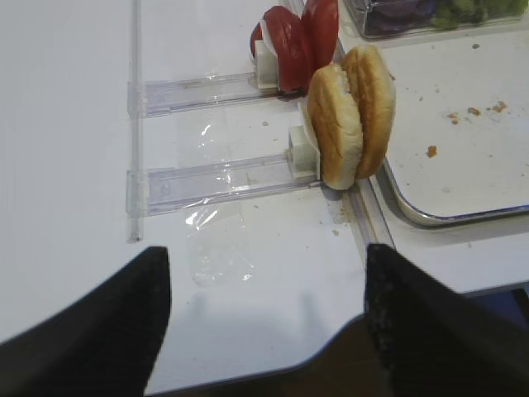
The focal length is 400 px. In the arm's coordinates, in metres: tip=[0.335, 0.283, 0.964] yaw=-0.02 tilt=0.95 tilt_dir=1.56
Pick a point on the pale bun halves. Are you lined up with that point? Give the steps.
Pale bun halves: pixel (351, 116)
Going straight down, the gripper lands at: (270, 363)
Offset right in the picture: about 0.053 m
Offset up in the picture: about 0.128 m
Picture right, in the arm's axes = (cos(yaw), sin(yaw)) = (cos(-0.02), sin(-0.02)) = (1.000, -0.020)
Picture up, in the arm's axes = (-sin(yaw), cos(yaw)) = (0.020, 1.000)
Move = offset right * picture right + offset up * picture up = 0.053 * (1.000, -0.020) + 0.128 * (0.020, 1.000) = (0.056, 0.127) m
Goal = tip + move = (0.335, 0.283) + (0.056, 0.127) = (0.391, 0.410) m
Distance to move = sqrt(0.056^2 + 0.127^2) = 0.139 m
Lined up (within 0.02 m)? 0.139 >= 0.02, so no
